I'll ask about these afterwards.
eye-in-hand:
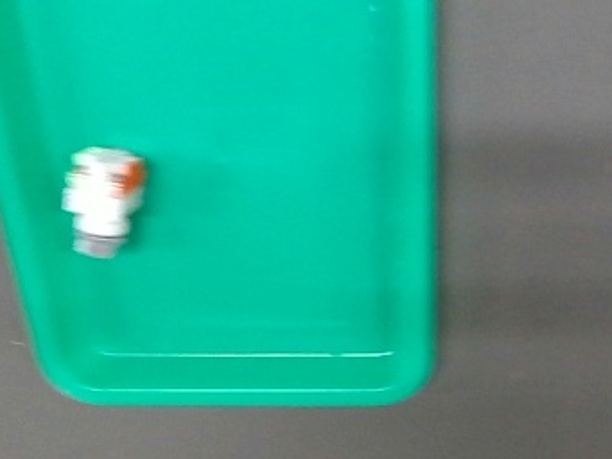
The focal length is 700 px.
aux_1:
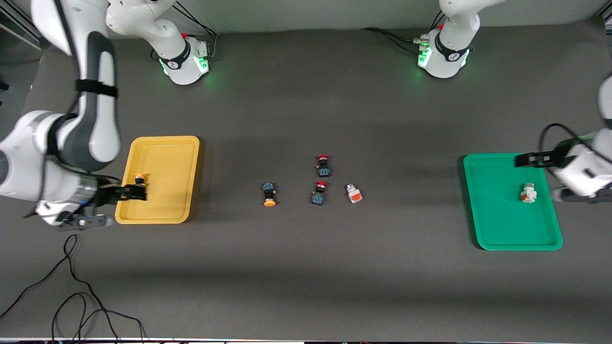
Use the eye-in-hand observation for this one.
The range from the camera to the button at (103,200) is 412 mm.
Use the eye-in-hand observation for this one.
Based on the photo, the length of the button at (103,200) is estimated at 67 mm.
